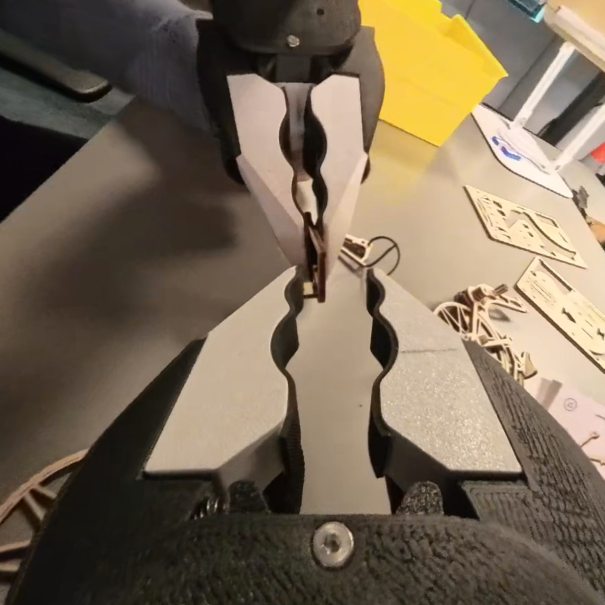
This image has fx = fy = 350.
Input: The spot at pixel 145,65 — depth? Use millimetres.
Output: Around 258 millimetres
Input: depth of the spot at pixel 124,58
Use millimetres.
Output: Around 261 millimetres
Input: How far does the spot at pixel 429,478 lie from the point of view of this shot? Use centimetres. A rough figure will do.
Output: Around 6 centimetres
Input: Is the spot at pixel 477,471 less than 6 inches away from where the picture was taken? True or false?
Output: True
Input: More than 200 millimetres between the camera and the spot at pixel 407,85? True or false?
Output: True
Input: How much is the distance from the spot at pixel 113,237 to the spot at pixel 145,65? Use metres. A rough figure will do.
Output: Around 0.15 metres
